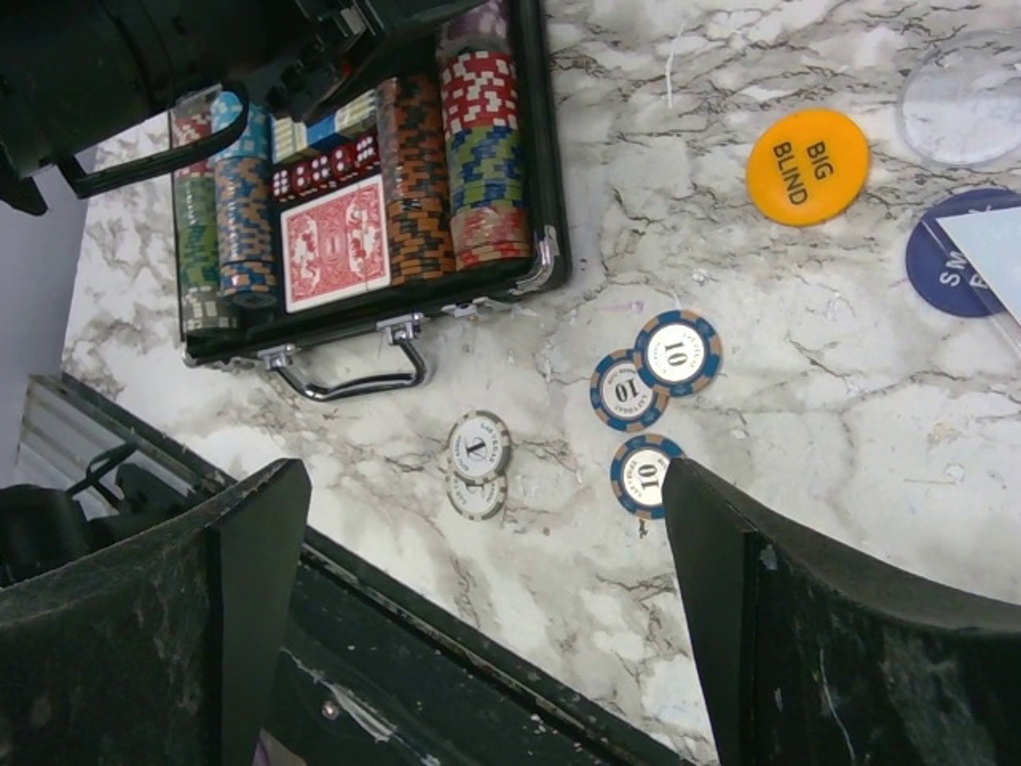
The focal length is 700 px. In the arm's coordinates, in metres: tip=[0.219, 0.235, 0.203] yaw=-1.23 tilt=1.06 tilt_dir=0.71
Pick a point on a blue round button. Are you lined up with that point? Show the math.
Blue round button: at (948, 283)
Going straight down, the gripper lands at: (736, 456)
Gap right in the picture ≈ 0.084 m
Gap up in the picture ≈ 0.067 m
Picture right, in the arm's axes = (cos(yaw), sin(yaw)) = (cos(-1.23), sin(-1.23)) = (0.334, -0.942)
Picture up, in the arm's axes = (-sin(yaw), cos(yaw)) = (0.942, 0.334)
Move = gap right · picture right + gap up · picture up = 0.084 · (0.334, -0.942) + 0.067 · (0.942, 0.334) = (0.091, -0.057) m
Target = tip + move = (0.219, 0.235) + (0.091, -0.057) = (0.310, 0.178) m
Distance to move = √(0.091² + (-0.057)²) = 0.107 m
Lined up (within 0.02 m)? 0.107 ≥ 0.02, so no
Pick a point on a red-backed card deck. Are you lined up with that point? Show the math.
Red-backed card deck: at (337, 264)
Going straight down, the gripper lands at: (736, 456)
Gap right in the picture ≈ -0.222 m
Gap up in the picture ≈ 0.113 m
Picture right, in the arm's axes = (cos(yaw), sin(yaw)) = (cos(-1.23), sin(-1.23)) = (0.334, -0.942)
Picture up, in the arm's axes = (-sin(yaw), cos(yaw)) = (0.942, 0.334)
Move = gap right · picture right + gap up · picture up = -0.222 · (0.334, -0.942) + 0.113 · (0.942, 0.334) = (0.032, 0.247) m
Target = tip + move = (0.219, 0.235) + (0.032, 0.247) = (0.251, 0.482) m
Distance to move = √(0.032² + 0.247²) = 0.249 m
Lined up (within 0.02 m)? 0.249 ≥ 0.02, so no
